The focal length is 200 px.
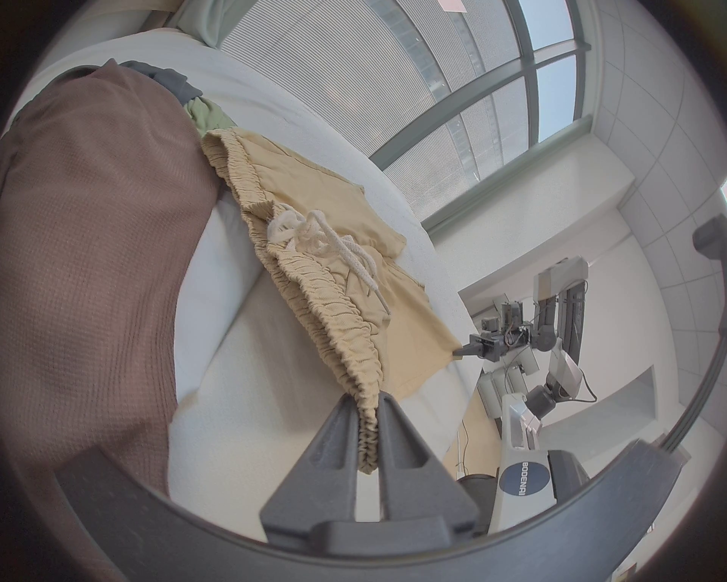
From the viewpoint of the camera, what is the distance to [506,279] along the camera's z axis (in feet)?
7.275

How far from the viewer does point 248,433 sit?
101 mm

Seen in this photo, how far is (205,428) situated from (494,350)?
48.5cm

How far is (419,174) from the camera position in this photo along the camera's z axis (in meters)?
1.554

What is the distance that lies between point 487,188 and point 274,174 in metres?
2.299

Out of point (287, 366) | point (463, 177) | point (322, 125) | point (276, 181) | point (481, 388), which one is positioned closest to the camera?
point (287, 366)

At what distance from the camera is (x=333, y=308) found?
100 mm

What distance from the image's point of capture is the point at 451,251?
2.074m

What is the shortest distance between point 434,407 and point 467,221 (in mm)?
2197

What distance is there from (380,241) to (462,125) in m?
1.628

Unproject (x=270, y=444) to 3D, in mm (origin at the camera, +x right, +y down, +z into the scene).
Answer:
(-64, 106, 107)

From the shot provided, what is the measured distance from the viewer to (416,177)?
157.8cm

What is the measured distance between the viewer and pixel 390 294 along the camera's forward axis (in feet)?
1.132

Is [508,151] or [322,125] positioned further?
[508,151]

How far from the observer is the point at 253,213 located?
5.51 inches

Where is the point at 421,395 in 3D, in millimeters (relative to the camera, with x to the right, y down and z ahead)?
(93, 164, 283)

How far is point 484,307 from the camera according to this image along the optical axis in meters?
2.379

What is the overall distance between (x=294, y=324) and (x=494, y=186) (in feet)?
7.911

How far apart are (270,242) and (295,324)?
0.282 ft

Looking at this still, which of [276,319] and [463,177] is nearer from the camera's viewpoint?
[276,319]

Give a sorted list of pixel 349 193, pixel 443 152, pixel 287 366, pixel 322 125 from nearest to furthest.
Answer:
pixel 287 366 → pixel 349 193 → pixel 322 125 → pixel 443 152

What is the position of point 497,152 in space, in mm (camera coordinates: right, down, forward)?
(1342, -1387, 1455)

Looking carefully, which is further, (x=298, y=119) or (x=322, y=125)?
(x=322, y=125)
